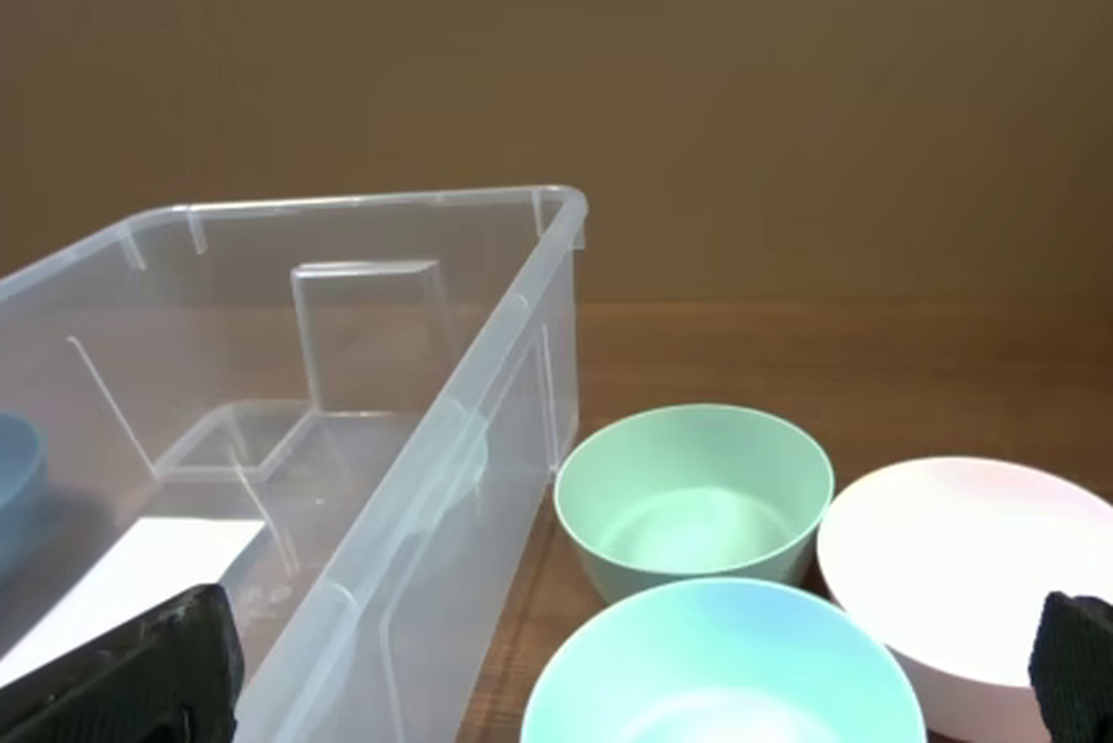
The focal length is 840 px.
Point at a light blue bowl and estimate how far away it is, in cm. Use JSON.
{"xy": [721, 687], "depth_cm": 30.5}
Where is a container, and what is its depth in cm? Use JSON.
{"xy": [281, 366], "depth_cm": 52.0}
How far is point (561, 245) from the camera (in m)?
0.390
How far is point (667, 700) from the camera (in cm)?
30.1
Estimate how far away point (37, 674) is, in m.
0.069
